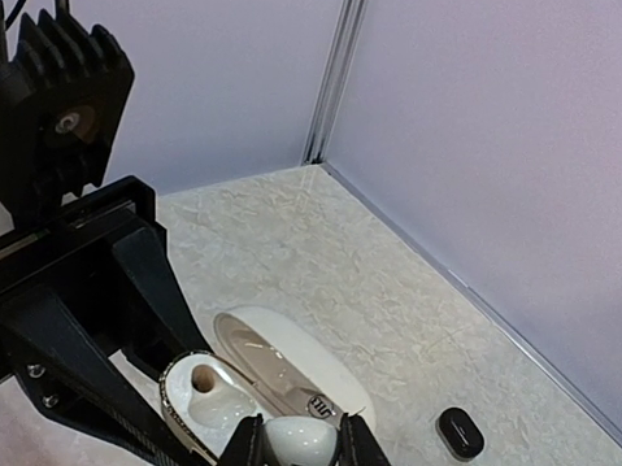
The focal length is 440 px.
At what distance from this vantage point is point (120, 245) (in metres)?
0.143

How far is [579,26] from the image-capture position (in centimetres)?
44.9

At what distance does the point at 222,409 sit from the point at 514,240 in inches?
23.66

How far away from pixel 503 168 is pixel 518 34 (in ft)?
0.634

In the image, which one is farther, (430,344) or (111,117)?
(430,344)

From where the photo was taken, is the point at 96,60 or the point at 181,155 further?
the point at 181,155

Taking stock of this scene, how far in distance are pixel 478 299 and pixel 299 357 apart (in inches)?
25.10

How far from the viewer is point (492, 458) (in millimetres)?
450

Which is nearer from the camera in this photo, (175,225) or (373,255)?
(175,225)

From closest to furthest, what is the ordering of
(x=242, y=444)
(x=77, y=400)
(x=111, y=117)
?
(x=242, y=444) → (x=111, y=117) → (x=77, y=400)

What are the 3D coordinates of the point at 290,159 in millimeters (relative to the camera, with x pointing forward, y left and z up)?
(897, 42, 151)

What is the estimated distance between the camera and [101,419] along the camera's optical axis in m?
0.135

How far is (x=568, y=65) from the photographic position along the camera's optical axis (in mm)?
479

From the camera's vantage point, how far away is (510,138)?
576 mm

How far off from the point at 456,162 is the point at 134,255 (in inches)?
23.75

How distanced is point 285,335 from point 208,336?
0.420 meters

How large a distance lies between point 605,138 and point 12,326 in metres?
0.603

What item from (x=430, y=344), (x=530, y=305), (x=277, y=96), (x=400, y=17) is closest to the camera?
(x=430, y=344)

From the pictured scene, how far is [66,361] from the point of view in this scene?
0.111 meters

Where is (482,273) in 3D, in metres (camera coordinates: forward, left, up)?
(0.671, -0.273, -0.066)

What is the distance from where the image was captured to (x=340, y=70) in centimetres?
78.9

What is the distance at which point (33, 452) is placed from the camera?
1.094 ft

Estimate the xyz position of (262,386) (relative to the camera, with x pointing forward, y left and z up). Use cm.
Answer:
(11.3, 1.3, -4.1)
